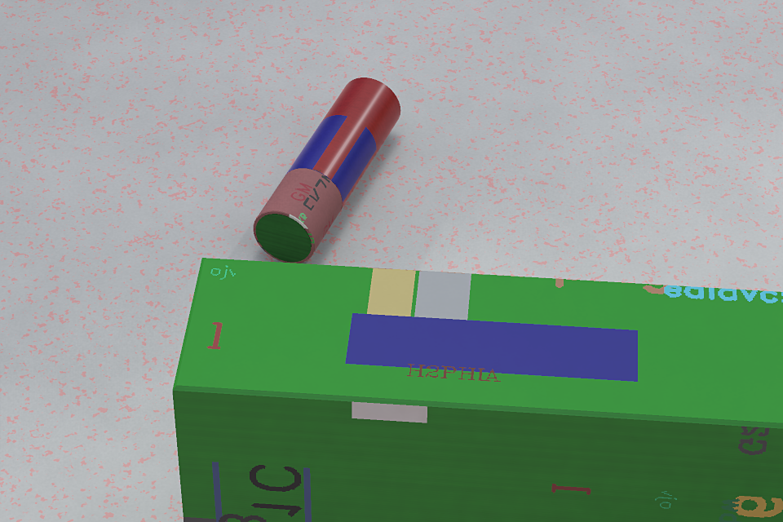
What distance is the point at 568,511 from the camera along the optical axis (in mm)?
467

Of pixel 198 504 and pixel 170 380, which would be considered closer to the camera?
pixel 198 504

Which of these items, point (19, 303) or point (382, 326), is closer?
point (382, 326)

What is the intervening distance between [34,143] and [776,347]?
10.53 inches

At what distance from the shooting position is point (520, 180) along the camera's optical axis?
63.7 cm

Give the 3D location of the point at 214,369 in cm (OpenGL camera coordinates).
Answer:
(-3.6, -2.2, -45.6)

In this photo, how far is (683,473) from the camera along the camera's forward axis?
0.456 metres

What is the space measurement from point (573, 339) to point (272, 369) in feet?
0.207

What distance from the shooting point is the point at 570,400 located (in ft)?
1.475

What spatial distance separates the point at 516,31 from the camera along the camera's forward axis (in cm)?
69.1

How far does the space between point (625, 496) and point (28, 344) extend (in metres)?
0.192

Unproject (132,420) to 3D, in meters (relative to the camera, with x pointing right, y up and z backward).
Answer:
(-0.066, -0.041, -0.564)

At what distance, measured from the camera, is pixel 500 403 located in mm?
449

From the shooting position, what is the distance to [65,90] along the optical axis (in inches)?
26.28

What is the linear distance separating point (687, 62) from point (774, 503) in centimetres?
24.7

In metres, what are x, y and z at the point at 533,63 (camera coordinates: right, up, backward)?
(0.044, 0.060, -0.679)

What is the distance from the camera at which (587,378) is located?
45.4 centimetres

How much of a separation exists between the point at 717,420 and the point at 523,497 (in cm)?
4.6

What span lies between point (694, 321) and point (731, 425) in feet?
0.098

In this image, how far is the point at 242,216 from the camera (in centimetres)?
62.4

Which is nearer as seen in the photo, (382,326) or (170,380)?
(382,326)
